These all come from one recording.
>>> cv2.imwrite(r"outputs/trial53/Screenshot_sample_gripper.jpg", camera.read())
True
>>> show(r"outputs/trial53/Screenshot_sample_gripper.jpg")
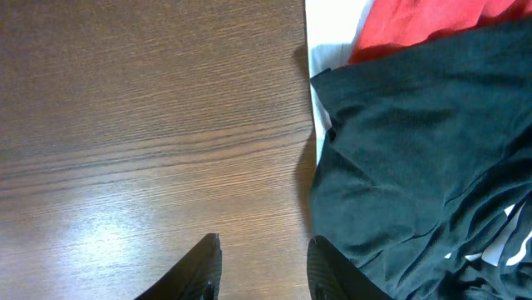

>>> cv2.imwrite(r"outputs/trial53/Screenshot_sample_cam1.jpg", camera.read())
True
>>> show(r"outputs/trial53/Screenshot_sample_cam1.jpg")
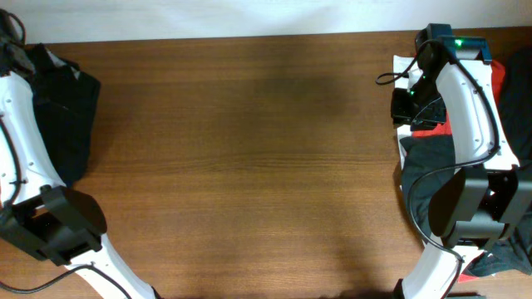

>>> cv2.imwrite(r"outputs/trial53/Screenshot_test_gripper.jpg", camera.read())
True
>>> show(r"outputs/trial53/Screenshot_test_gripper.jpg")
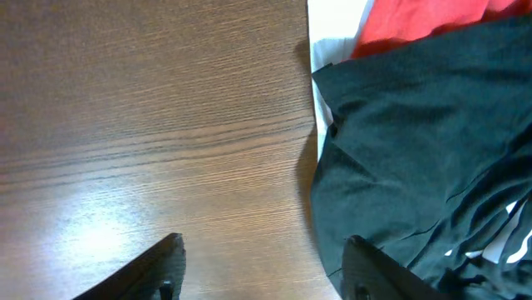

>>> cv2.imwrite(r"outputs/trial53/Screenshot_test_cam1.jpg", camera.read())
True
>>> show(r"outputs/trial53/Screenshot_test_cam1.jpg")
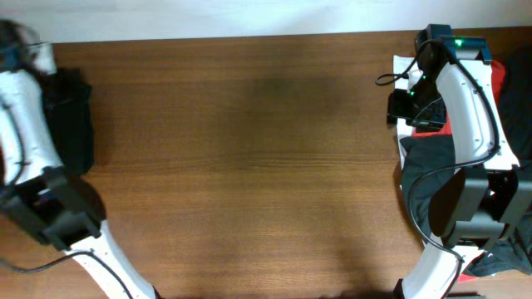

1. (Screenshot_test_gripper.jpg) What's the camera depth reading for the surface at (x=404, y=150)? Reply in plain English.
The camera sees the surface at (x=404, y=150) at a depth of 200mm.
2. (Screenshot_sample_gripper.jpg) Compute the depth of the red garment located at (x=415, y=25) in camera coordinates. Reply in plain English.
The camera's distance to the red garment located at (x=415, y=25) comes out to 187mm.
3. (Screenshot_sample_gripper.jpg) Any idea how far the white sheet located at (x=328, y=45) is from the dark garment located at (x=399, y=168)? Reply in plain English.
A string stretched from the white sheet located at (x=328, y=45) to the dark garment located at (x=399, y=168) would measure 107mm.
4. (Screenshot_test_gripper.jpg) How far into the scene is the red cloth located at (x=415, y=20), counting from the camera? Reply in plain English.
The camera sees the red cloth located at (x=415, y=20) at a depth of 184mm.
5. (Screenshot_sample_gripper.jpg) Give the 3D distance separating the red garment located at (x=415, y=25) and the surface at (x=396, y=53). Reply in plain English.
Going straight from the red garment located at (x=415, y=25) to the surface at (x=396, y=53) covers 22mm.
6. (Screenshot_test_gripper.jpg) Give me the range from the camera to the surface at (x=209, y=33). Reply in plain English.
The depth of the surface at (x=209, y=33) is 202mm.
